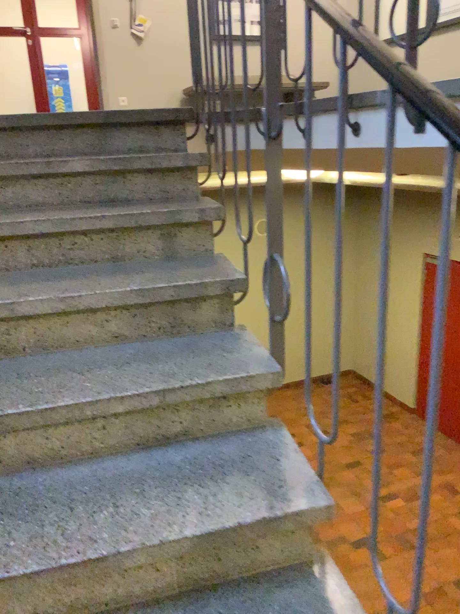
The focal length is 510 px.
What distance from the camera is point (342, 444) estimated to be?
3.60 ft

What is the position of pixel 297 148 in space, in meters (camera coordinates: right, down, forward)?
(0.30, -0.67, 2.24)

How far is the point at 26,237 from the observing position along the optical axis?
5.40ft

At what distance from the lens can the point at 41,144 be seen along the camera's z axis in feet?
6.69

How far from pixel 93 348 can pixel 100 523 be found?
1.80 ft

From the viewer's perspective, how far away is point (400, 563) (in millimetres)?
896

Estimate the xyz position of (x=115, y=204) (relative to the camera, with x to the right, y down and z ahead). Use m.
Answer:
(-0.42, -0.36, 1.89)

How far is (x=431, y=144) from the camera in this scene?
1.68 meters

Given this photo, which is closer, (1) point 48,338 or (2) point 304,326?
(2) point 304,326

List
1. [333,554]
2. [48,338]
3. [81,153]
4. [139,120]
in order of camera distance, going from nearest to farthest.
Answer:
[333,554]
[48,338]
[81,153]
[139,120]

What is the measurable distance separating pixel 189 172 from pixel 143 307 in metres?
0.74

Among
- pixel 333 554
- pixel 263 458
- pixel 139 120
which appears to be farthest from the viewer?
pixel 139 120

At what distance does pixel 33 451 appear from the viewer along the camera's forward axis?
1199 millimetres

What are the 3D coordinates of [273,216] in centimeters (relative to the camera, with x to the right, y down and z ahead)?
(11, -21, 125)

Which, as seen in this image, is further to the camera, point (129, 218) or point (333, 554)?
point (129, 218)

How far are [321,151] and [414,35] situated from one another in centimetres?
61

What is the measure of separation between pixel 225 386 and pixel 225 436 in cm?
14

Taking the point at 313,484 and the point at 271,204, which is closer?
the point at 313,484

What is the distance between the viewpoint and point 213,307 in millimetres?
1521

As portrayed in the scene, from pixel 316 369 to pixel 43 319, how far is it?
2.60 ft

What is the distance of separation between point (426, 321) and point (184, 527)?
24.0 inches

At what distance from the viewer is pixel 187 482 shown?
3.65 feet

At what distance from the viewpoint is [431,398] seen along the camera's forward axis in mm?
729
